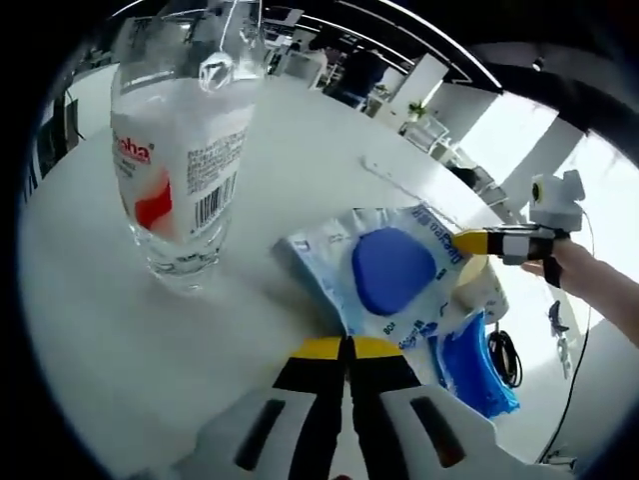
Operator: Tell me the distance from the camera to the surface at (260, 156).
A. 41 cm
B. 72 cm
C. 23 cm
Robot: C. 23 cm
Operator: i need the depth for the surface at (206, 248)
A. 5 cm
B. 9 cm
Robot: B. 9 cm
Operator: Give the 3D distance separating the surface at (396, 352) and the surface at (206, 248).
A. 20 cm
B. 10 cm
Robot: B. 10 cm
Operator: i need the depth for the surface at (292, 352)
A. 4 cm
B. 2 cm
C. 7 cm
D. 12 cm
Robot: D. 12 cm
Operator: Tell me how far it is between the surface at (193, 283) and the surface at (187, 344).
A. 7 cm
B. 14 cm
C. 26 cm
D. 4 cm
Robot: D. 4 cm
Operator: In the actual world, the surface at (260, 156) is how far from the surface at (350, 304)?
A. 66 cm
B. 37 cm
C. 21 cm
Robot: C. 21 cm
